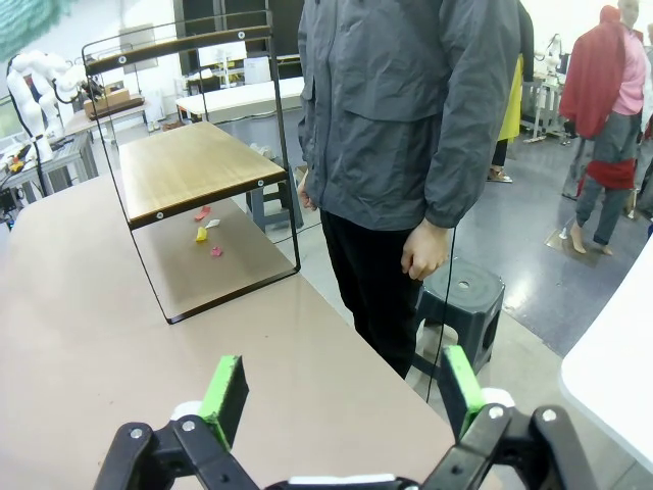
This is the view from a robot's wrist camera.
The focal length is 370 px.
Query: Compare the depth of pixel (73, 243) and pixel (518, 337). Which is farther? Reply in plain English.
Result: Comparing pixel (518, 337) and pixel (73, 243), the more distant object is pixel (518, 337).
Query: How much larger is the depth of pixel (76, 15) than that of pixel (217, 450)? Reply in plain English.
Result: How much farther pixel (76, 15) is than pixel (217, 450) from the camera: 350.9 cm.
Query: Let me know the depth of pixel (546, 217). Reply in plain English.
Result: Seen from the camera, pixel (546, 217) lies at a depth of 221.9 cm.
Query: Estimate depth: pixel (218, 175). Reply in plain English.
Result: From where the picture was taken, pixel (218, 175) is about 45.8 cm away.
Query: Not the pixel distance, the real one: how far is pixel (218, 175) from pixel (73, 243)? Reply in plain English.
Result: Between pixel (218, 175) and pixel (73, 243), the distance is 46.0 cm.
Query: need distance pixel (546, 217) to pixel (76, 15)
Reply in plain English.
Result: Straight-line distance, pixel (546, 217) to pixel (76, 15): 624.7 cm.
